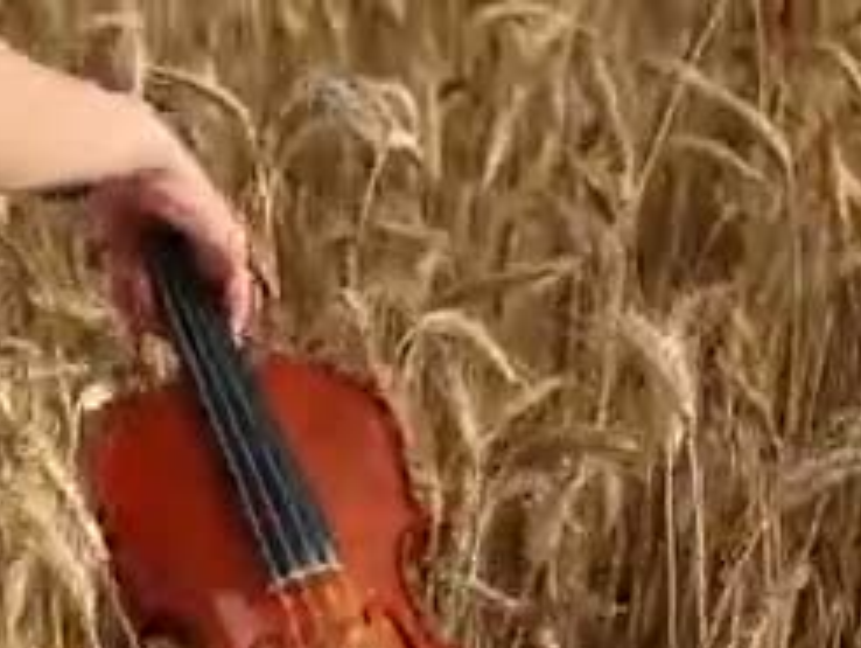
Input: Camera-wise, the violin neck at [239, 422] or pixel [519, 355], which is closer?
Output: violin neck at [239, 422]
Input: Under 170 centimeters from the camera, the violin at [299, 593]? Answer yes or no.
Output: no
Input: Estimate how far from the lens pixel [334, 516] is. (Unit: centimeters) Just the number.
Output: 252.9
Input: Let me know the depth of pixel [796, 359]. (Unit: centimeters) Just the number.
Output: 302.9
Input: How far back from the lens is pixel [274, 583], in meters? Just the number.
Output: 2.457
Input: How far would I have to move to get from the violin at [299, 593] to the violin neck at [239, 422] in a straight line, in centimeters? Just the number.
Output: 9.3
